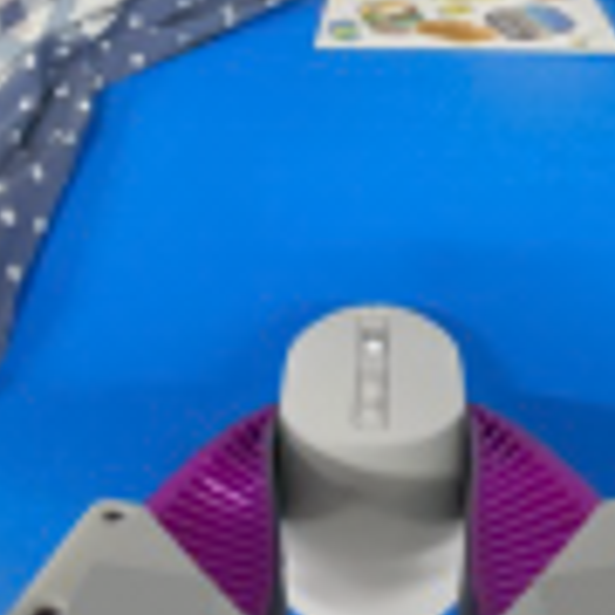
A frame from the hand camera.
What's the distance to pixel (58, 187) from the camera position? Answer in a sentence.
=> Pixel (58, 187) sits 28.5cm from the camera.
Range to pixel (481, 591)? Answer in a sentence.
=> From where the picture was taken, pixel (481, 591) is about 8.7cm away.
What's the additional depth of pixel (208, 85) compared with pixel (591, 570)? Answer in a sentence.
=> Compared with pixel (591, 570), pixel (208, 85) is farther from the lens by 26.3cm.
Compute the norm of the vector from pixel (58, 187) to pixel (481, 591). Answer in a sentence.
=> Pixel (58, 187) and pixel (481, 591) are 27.2cm apart.
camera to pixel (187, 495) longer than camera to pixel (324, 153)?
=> No
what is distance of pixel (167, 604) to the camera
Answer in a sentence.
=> Pixel (167, 604) is at a depth of 8.4cm.
